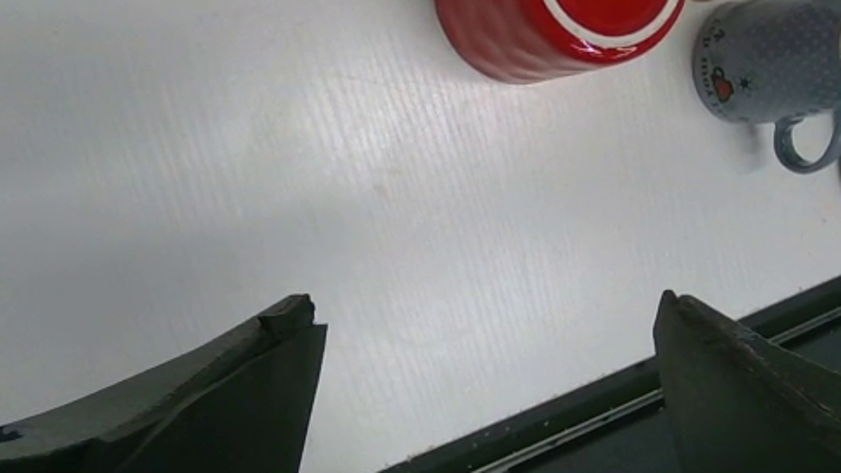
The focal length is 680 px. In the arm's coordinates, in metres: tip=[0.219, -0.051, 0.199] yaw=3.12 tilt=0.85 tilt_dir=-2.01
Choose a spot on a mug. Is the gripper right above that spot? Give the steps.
Mug: pixel (777, 61)
Where the gripper would land: (331, 223)
Error right in the picture ≈ 0.208 m
Error up in the picture ≈ 0.076 m
Picture right, in the arm's axes = (cos(yaw), sin(yaw)) = (cos(3.12), sin(3.12)) = (-1.000, 0.022)
Picture up, in the arm's axes = (-sin(yaw), cos(yaw)) = (-0.022, -1.000)
Move = error right * picture right + error up * picture up = 0.208 * (-1.000, 0.022) + 0.076 * (-0.022, -1.000) = (-0.210, -0.071) m
New position = tip + move = (0.219, -0.051) + (-0.210, -0.071) = (0.009, -0.122) m
Distance to move = sqrt((-0.210)^2 + (-0.071)^2) = 0.222 m
Lined up (within 0.02 m)? 0.222 >= 0.02, so no
